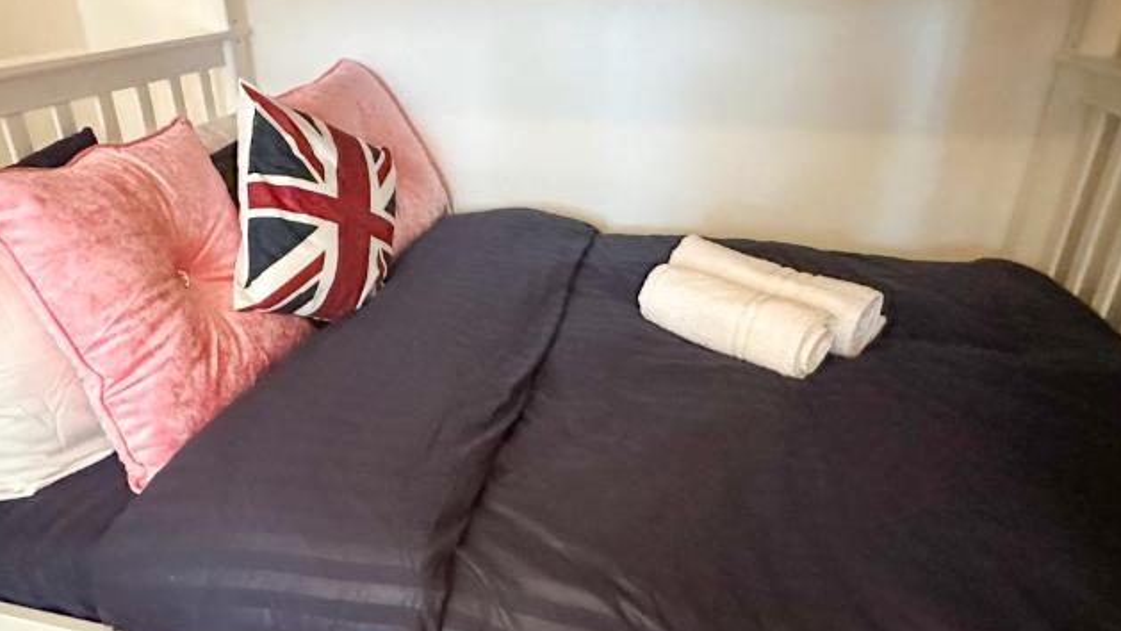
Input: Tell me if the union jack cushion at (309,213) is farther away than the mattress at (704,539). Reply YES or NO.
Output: YES.
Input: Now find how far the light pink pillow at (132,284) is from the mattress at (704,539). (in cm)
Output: 90.2 cm.
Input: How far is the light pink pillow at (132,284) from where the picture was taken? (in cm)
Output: 132.9 cm.
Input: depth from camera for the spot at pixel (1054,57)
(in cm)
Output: 195.1 cm.
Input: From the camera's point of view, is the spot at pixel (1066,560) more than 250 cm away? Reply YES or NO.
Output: NO.
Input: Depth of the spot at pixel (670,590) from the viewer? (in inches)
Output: 45.5 in.
